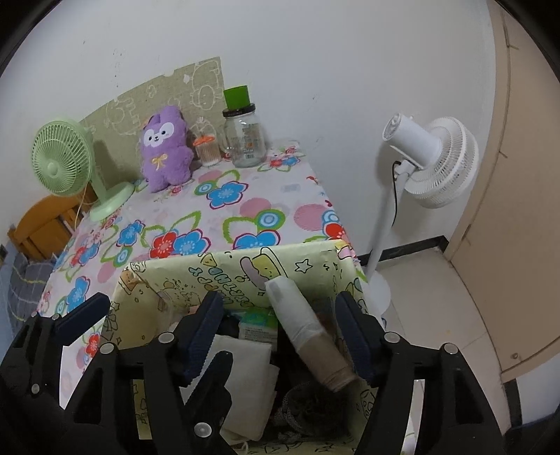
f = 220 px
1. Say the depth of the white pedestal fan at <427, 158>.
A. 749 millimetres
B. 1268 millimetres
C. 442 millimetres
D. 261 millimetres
C
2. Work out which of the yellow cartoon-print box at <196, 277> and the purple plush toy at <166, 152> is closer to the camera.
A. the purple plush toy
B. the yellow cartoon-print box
B
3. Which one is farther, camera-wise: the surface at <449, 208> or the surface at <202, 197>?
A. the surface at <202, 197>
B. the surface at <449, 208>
B
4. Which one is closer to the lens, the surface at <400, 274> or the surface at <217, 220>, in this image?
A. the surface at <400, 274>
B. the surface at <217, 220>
B
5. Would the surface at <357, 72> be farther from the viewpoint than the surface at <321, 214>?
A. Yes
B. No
A
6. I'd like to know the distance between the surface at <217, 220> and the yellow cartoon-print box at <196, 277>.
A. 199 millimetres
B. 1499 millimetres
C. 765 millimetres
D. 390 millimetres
A
